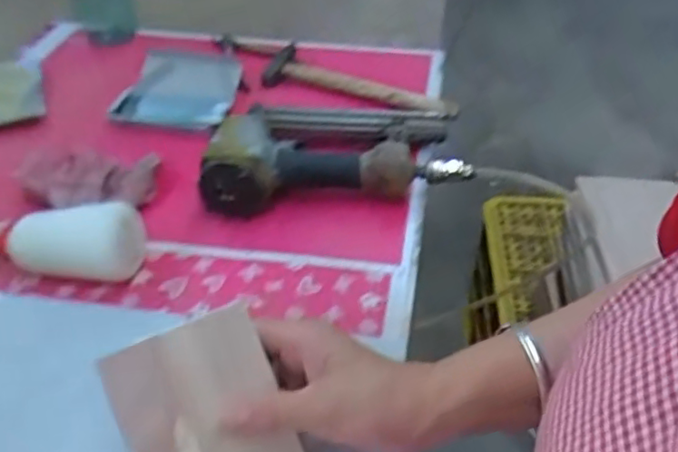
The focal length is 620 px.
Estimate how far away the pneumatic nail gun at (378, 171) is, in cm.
63.0
